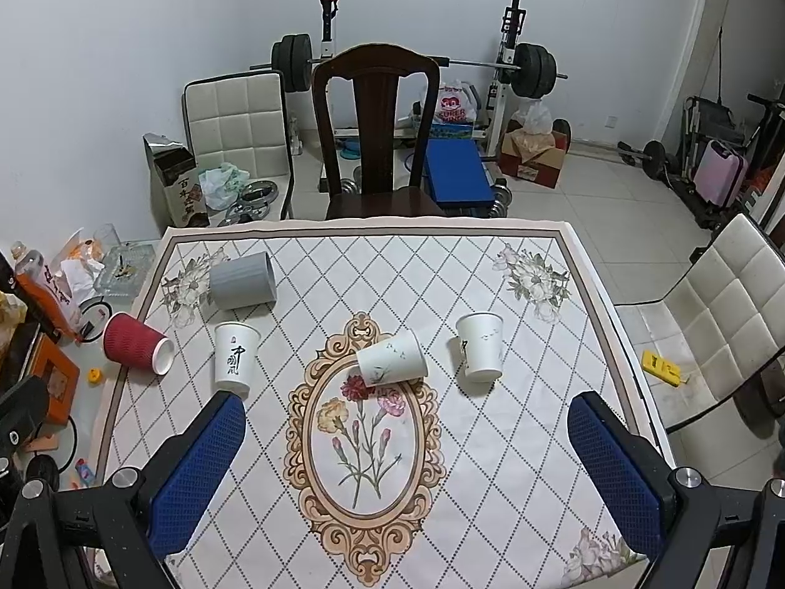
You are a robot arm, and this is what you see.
- closer to viewer the diamond-patterned cloth vs the white printed cup at (237, 343): the diamond-patterned cloth
- the white paper cup at (394, 359) maximum length: 3.5 in
- estimated width of the white paper cup at (394, 359): 2.4 in
